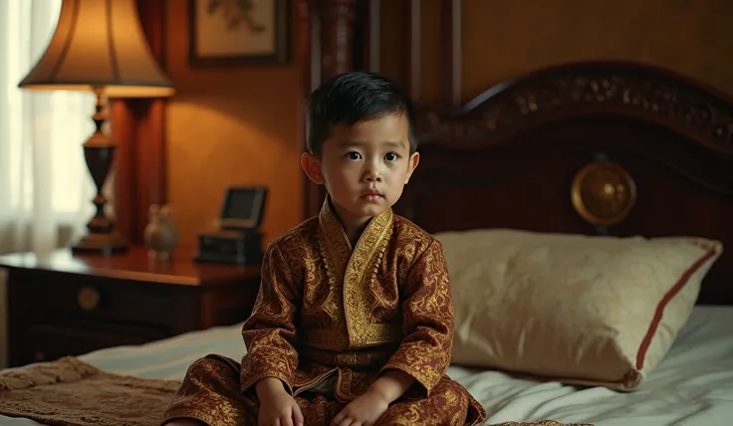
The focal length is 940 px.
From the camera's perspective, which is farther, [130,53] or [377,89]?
[130,53]

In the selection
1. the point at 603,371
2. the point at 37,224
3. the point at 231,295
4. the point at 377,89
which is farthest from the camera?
the point at 37,224

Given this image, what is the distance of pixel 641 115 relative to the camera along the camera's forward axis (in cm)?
230

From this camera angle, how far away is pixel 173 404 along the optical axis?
51.1 inches

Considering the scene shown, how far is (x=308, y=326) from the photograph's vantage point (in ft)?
4.81

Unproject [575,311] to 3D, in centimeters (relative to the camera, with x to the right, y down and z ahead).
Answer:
(40, 19, 182)

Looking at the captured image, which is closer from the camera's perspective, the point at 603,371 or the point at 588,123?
the point at 603,371

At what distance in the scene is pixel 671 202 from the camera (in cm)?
229

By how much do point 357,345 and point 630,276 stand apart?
0.71 meters

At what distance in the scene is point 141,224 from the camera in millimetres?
3447

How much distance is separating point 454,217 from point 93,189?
1444 millimetres

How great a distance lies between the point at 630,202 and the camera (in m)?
2.33

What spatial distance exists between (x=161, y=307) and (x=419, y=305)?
1.37 meters

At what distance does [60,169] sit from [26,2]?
575 mm

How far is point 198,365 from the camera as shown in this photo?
1.37 m

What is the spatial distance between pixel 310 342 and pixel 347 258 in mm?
144

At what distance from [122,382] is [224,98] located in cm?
162

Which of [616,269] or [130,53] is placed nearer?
[616,269]

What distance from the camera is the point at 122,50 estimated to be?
291 cm

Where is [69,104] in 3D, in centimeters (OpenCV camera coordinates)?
(-104, -38, 330)

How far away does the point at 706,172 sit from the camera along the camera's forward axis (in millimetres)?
2254

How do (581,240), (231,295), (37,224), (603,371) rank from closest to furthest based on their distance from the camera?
(603,371), (581,240), (231,295), (37,224)

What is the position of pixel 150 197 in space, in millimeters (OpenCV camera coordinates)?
(-774, -55, 3391)
